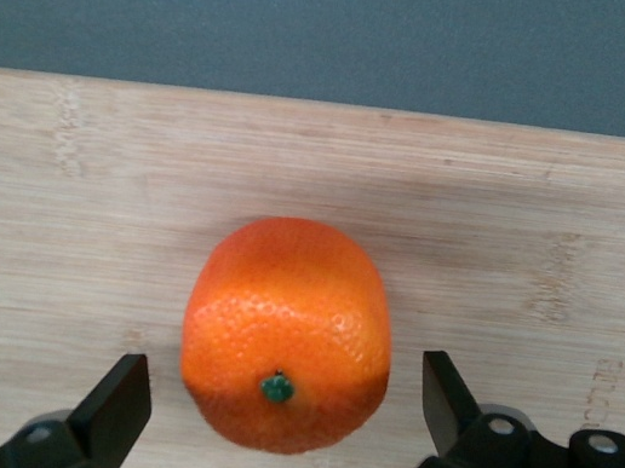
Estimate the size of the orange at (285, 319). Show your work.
Actual size ~ 7.2 cm
Endpoints: (285, 218), (285, 452)
Apparent size = 452 - 218 = 234 px
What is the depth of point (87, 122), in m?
0.17
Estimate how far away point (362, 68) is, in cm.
17.0
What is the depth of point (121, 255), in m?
0.18
